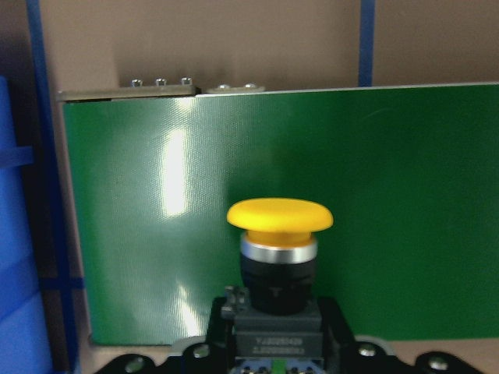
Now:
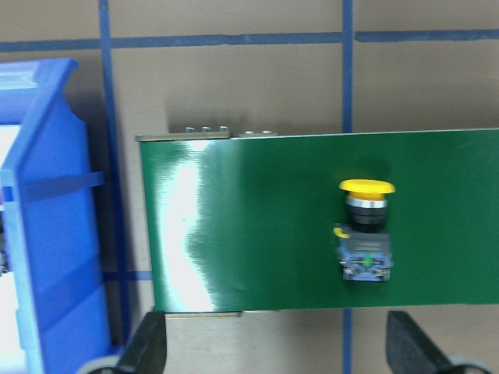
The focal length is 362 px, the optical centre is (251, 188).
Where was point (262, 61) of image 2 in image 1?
out of view
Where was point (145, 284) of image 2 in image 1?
hidden
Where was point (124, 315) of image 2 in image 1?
[71, 333]
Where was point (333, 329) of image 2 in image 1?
hidden
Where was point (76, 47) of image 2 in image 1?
out of view
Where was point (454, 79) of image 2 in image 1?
out of view
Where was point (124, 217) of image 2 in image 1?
[64, 207]
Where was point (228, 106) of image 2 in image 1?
[201, 53]
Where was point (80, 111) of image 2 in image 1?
out of view
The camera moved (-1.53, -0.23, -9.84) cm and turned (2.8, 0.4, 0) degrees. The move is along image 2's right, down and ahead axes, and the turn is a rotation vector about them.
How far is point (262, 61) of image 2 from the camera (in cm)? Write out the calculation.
In image 1: out of view, so can't triangulate
Estimated depth: about 35.8 cm
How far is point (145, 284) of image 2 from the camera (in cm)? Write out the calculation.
In image 1: hidden, so can't triangulate
Estimated depth: about 39.1 cm
